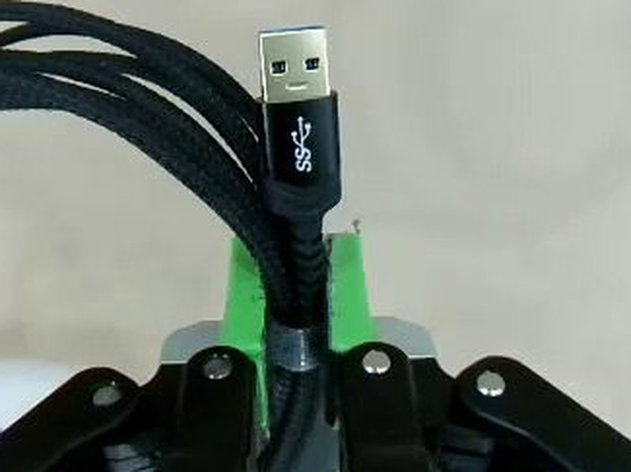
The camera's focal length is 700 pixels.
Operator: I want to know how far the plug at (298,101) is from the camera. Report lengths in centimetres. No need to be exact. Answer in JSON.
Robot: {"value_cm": 12}
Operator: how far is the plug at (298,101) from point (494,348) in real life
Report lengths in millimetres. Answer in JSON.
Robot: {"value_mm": 264}
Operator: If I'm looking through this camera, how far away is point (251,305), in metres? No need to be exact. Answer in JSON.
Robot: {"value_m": 0.13}
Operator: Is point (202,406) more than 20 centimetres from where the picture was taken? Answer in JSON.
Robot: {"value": false}
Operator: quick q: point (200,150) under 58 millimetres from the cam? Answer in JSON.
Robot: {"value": false}
